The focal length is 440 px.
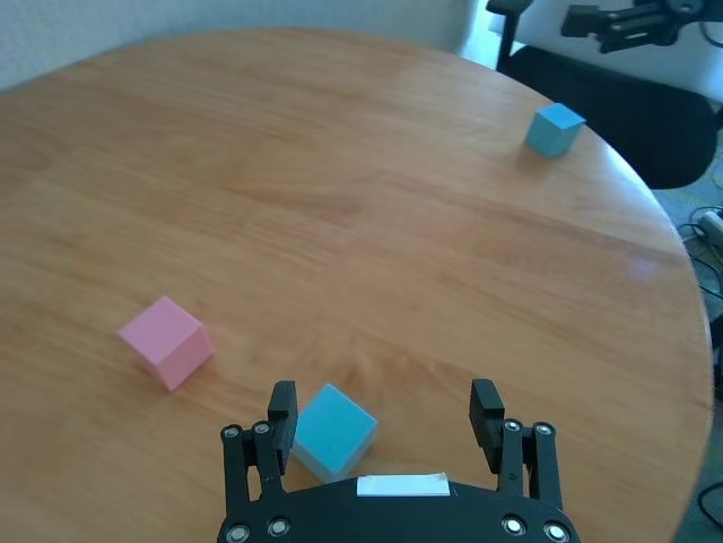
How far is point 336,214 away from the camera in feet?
1.076

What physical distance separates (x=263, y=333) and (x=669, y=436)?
23.1cm

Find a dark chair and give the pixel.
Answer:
(634, 112)

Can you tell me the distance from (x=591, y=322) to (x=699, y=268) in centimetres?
140.0

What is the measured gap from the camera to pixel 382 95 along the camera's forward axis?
0.433 metres

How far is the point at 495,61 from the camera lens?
133.7 centimetres

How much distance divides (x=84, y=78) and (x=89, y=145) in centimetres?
11.2

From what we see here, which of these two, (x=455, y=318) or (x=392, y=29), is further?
(x=392, y=29)

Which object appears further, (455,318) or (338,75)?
(338,75)

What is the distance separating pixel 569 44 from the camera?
1.207m

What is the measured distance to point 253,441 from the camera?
0.142m

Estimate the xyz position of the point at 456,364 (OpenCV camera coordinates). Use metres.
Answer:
(0.058, 0.051, 0.256)

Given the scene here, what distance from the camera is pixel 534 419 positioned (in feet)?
0.784

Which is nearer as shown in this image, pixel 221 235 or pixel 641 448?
pixel 641 448

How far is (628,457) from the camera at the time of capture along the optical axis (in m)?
0.229

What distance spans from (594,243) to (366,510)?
29.4 centimetres

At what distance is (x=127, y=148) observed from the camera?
363 mm

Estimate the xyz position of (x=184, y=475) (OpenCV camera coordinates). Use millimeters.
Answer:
(-82, 96, 211)

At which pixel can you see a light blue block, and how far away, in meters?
[332,430], 0.200 meters
